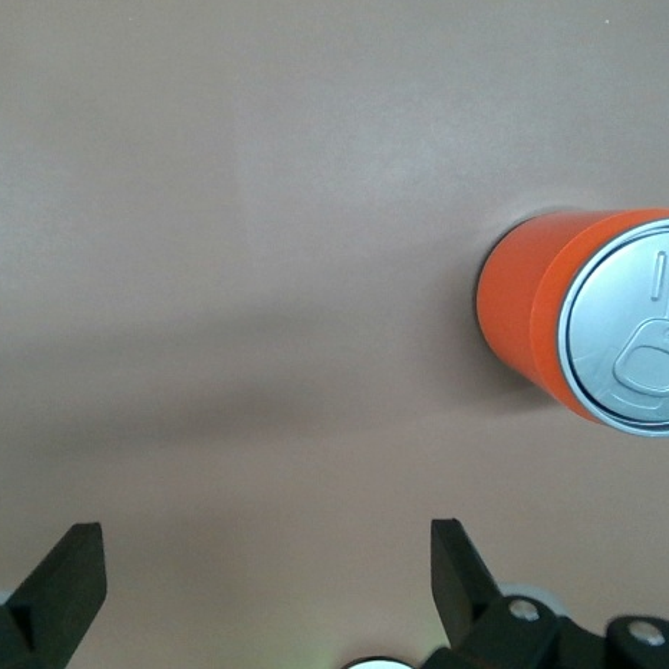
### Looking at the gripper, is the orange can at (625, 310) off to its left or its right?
Should be right.

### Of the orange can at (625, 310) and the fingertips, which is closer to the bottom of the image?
The fingertips are nearer the bottom of the image than the orange can at (625, 310).

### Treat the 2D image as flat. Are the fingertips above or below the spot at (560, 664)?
In the 2D image, the fingertips are above the spot at (560, 664).

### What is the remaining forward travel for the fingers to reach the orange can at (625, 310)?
25.1 centimeters ahead.

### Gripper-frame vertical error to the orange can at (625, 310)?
Move 4.3 centimeters up.

